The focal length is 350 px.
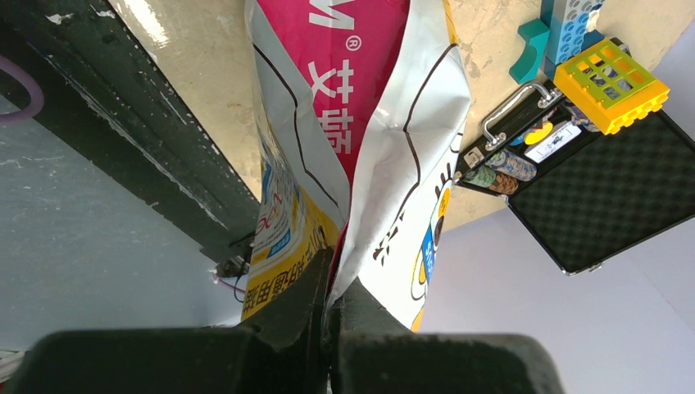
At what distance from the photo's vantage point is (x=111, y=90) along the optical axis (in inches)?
11.90

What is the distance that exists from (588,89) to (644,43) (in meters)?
0.236

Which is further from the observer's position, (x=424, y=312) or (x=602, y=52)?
(x=424, y=312)

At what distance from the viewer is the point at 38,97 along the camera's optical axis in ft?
0.916

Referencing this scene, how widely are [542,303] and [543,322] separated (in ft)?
0.143

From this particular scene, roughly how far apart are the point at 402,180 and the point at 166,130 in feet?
0.998

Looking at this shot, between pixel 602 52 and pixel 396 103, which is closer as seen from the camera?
pixel 396 103

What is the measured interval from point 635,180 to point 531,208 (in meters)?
0.181

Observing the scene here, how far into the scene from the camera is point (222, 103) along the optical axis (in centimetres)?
35.5

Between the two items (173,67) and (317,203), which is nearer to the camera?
(317,203)

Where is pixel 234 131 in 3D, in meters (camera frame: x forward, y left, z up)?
(0.392, 0.132, 0.076)

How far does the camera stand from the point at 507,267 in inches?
34.71

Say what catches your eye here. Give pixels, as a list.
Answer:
- bag (361, 123)

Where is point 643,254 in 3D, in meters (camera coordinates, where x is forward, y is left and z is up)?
(0.814, -0.680, -0.128)

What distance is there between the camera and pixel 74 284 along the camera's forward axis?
1.682ft

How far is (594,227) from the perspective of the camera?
675 millimetres

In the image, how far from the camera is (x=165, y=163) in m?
0.389

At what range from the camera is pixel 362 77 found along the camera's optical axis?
0.165m
